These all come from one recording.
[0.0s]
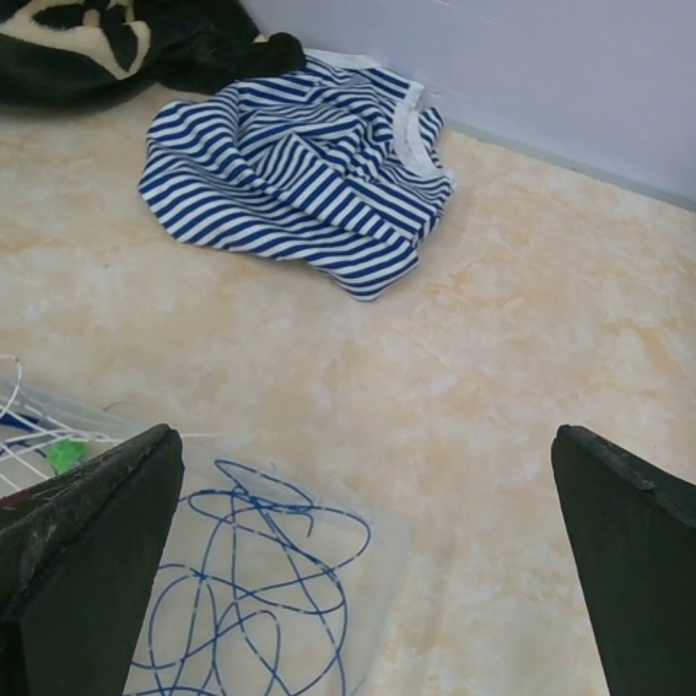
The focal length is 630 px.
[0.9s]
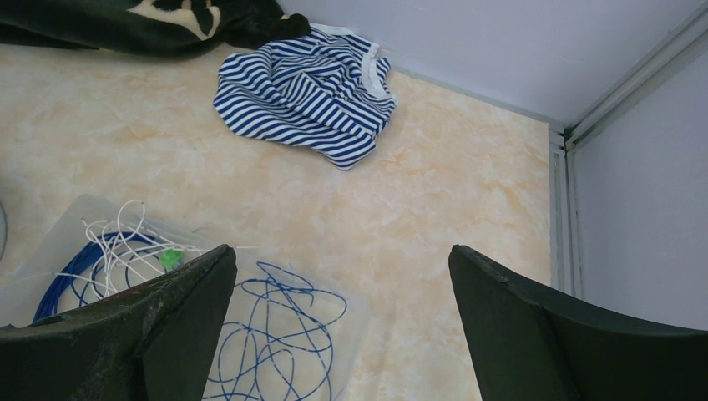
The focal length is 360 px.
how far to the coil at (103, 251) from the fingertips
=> 318 millimetres
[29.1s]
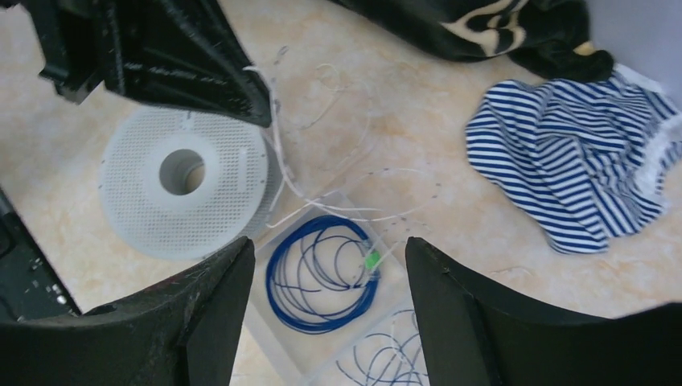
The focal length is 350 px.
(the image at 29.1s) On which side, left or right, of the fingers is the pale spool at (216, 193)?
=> left
